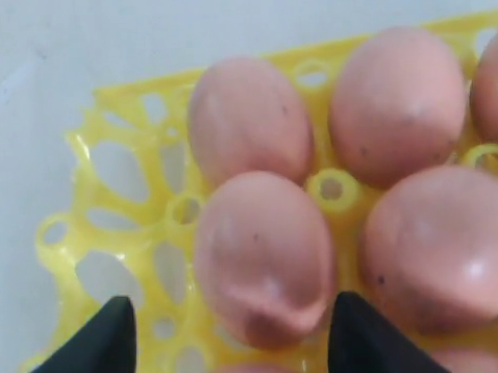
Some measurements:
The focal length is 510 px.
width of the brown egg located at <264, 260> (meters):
0.039
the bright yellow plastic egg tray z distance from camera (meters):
0.162
